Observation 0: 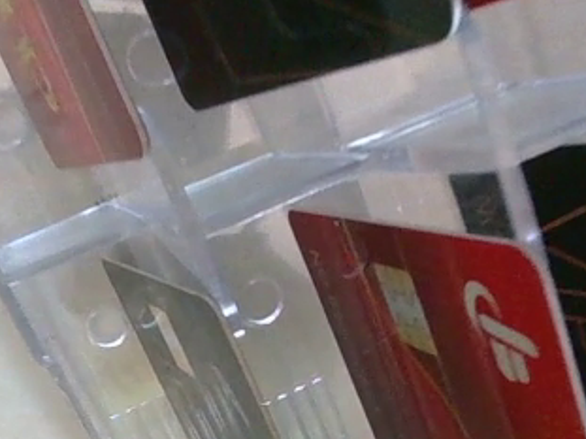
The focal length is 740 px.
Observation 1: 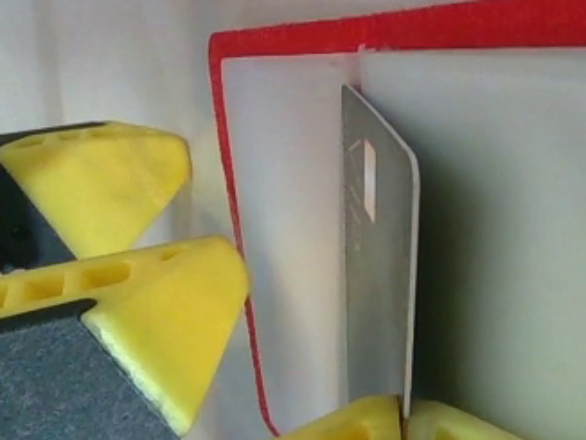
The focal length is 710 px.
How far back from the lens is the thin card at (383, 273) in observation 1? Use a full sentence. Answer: The thin card at (383, 273) in observation 1 is at a depth of 10.6cm.
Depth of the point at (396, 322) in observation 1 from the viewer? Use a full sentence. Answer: In camera coordinates, the point at (396, 322) in observation 1 has a depth of 10.1cm.
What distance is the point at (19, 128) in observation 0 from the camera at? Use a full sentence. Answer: The point at (19, 128) in observation 0 is at a depth of 12.1cm.
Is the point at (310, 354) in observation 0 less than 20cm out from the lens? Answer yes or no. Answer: Yes.
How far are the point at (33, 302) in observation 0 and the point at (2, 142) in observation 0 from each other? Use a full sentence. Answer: A straight line from the point at (33, 302) in observation 0 to the point at (2, 142) in observation 0 would be 2.7cm long.
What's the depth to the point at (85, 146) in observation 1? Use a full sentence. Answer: Judging by eye, the point at (85, 146) in observation 1 is 24.2cm from the camera.
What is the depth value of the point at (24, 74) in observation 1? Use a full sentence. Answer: The distance between the lens and the point at (24, 74) in observation 1 is 64.2cm.
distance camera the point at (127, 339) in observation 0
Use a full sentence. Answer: The distance between the lens and the point at (127, 339) in observation 0 is 13.0cm.
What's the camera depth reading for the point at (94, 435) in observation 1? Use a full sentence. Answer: The camera is separated from the point at (94, 435) in observation 1 by 14.6cm.
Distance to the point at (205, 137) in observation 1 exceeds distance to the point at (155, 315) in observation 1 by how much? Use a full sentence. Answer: Taking the point at (155, 315) in observation 1 as the reference, the point at (205, 137) in observation 1 is farther away by 8.2cm.
